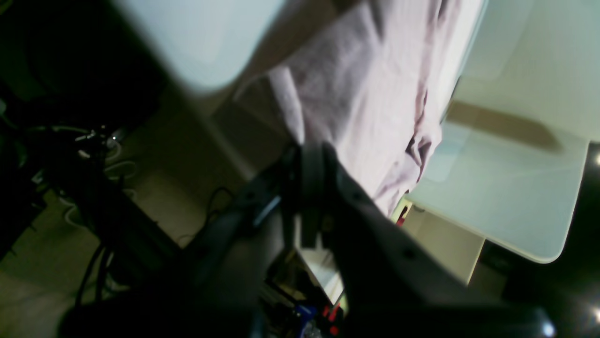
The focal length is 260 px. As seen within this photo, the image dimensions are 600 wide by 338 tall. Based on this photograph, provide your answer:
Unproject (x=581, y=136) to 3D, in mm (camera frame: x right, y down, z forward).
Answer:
(838, -107, 754)

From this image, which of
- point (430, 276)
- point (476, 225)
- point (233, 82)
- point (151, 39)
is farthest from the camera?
point (476, 225)

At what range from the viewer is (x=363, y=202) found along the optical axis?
0.274 feet

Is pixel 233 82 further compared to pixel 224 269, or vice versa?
pixel 233 82

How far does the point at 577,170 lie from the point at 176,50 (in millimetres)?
1193

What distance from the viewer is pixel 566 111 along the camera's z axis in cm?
73.3

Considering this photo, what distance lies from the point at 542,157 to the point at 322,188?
3.652 ft

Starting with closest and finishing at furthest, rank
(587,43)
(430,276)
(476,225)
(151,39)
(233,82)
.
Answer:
1. (430,276)
2. (151,39)
3. (233,82)
4. (587,43)
5. (476,225)

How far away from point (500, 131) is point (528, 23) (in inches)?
15.78

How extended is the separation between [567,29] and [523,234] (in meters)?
0.57

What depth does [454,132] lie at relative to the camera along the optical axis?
970 mm

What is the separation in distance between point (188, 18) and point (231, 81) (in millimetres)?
33

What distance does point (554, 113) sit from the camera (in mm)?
755

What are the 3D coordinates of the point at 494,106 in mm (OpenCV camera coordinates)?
(636, -218, 849)

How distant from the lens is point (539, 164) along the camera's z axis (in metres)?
0.86

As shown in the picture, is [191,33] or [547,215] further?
[547,215]

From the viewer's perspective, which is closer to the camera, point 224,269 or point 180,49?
point 224,269

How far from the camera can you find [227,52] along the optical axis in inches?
4.53

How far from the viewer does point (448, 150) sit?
0.94m

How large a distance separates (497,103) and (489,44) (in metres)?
0.20

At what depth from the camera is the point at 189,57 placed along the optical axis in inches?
4.06

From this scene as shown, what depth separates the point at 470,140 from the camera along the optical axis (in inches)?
37.11

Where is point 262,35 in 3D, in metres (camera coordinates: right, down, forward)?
(-0.021, -0.068, 0.126)
